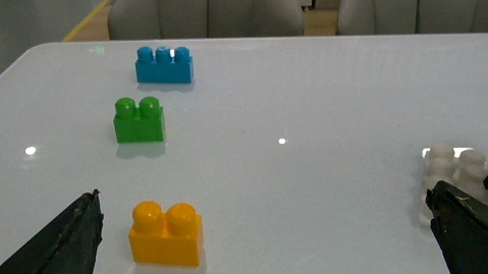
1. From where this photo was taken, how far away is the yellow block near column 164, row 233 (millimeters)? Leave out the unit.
368
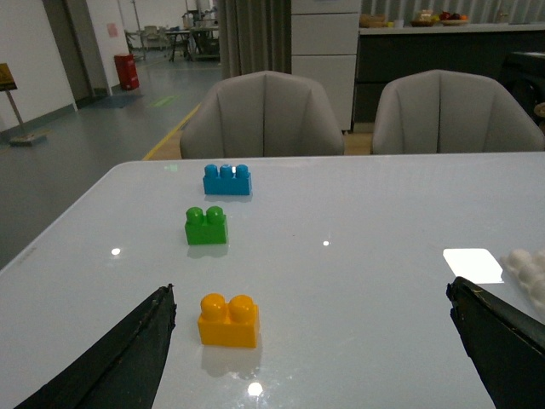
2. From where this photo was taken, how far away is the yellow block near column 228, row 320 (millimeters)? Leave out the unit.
369
